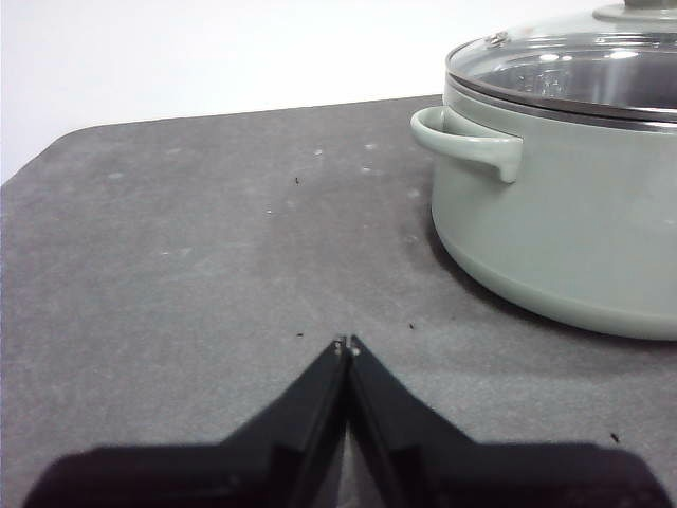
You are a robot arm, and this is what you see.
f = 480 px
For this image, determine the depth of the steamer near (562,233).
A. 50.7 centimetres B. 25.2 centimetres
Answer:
B.
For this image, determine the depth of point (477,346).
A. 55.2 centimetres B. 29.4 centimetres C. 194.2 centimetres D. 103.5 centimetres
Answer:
B.
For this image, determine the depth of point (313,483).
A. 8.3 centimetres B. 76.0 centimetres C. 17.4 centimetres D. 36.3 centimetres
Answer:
A.
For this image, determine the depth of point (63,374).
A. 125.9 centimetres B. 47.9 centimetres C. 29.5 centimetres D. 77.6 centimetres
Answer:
C.
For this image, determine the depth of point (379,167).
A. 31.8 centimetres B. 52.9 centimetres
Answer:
B.
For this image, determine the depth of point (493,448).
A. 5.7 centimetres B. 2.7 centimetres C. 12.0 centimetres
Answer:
A.
